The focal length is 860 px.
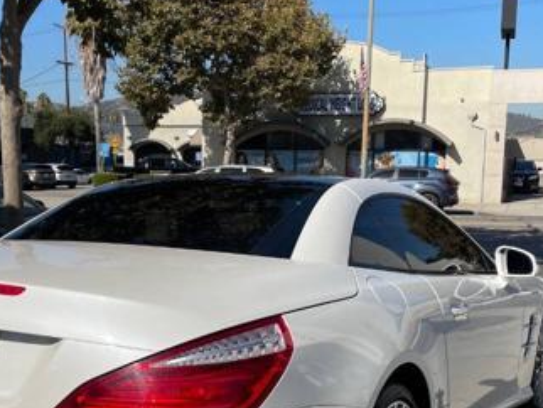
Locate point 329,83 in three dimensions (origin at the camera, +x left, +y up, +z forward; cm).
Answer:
(-258, 539, 3980)

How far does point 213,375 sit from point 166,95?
110 ft

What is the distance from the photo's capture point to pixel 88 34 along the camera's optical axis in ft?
39.5

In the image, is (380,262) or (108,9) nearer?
(380,262)

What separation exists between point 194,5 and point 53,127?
145 feet

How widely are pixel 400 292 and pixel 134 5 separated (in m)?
9.47

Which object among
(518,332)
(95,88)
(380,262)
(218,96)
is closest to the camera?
(380,262)

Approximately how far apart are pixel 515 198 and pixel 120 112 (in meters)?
22.2

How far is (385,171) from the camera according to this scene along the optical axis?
1204 inches

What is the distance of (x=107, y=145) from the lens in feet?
168

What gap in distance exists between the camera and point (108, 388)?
8.01 feet

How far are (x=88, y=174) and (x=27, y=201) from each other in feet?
150

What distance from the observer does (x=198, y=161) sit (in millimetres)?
45608

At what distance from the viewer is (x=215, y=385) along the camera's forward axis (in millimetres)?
2461

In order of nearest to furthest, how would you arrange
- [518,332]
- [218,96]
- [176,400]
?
[176,400], [518,332], [218,96]

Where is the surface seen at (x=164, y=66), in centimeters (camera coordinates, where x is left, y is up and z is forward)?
(431, 548, 3498)

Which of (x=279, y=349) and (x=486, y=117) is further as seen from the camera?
(x=486, y=117)

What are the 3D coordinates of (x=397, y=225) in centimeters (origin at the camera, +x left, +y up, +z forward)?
(-58, -10, 408)

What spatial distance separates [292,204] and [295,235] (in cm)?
29

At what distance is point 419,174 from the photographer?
2974cm

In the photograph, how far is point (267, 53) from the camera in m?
35.2

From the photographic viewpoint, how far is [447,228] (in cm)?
473

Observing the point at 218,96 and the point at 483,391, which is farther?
the point at 218,96
